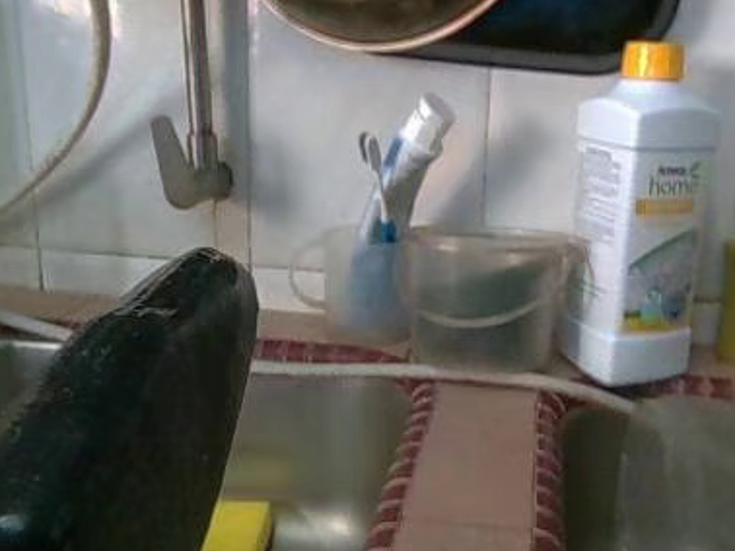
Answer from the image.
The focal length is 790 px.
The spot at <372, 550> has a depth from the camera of 34.7 cm.
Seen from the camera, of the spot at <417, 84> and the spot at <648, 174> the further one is the spot at <417, 84>.
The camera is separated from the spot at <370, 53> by 57.0 cm.
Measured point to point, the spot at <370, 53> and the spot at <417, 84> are 4.1 cm apart.
